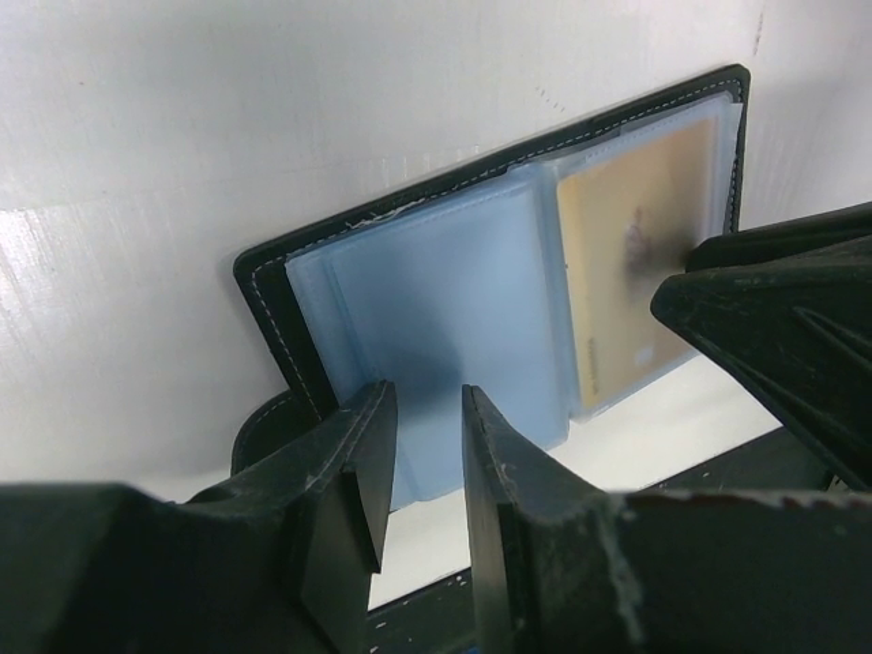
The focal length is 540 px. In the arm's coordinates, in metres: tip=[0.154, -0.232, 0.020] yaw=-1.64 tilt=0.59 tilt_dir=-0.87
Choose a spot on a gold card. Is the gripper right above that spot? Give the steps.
Gold card: pixel (634, 210)
Spot straight below the gripper: (416, 377)
Gap right in the image ~ 0.069 m
Gap up in the image ~ 0.042 m
Image right, in the arm's axes = (cos(yaw), sin(yaw)) = (cos(-1.64), sin(-1.64)) = (-0.069, -0.998)
Image up, in the arm's axes = (-sin(yaw), cos(yaw)) = (0.998, -0.069)
Move = gap right * image right + gap up * image up = 0.069 * (-0.069, -0.998) + 0.042 * (0.998, -0.069) = (0.037, -0.072) m
New position = tip + move = (0.154, -0.232) + (0.037, -0.072) = (0.191, -0.304) m
Distance to move = sqrt(0.037**2 + (-0.072)**2) = 0.081 m
Lined up (within 0.02 m)? 0.081 >= 0.02, so no
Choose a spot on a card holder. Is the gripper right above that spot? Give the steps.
Card holder: pixel (431, 289)
Spot straight below the gripper: (416, 377)
Gap right in the image ~ 0.004 m
Gap up in the image ~ 0.027 m
Image right, in the arm's axes = (cos(yaw), sin(yaw)) = (cos(-1.64), sin(-1.64)) = (-0.069, -0.998)
Image up, in the arm's axes = (-sin(yaw), cos(yaw)) = (0.998, -0.069)
Move = gap right * image right + gap up * image up = 0.004 * (-0.069, -0.998) + 0.027 * (0.998, -0.069) = (0.027, -0.006) m
New position = tip + move = (0.154, -0.232) + (0.027, -0.006) = (0.181, -0.238) m
Distance to move = sqrt(0.027**2 + (-0.006)**2) = 0.028 m
Lined up (within 0.02 m)? 0.028 >= 0.02, so no
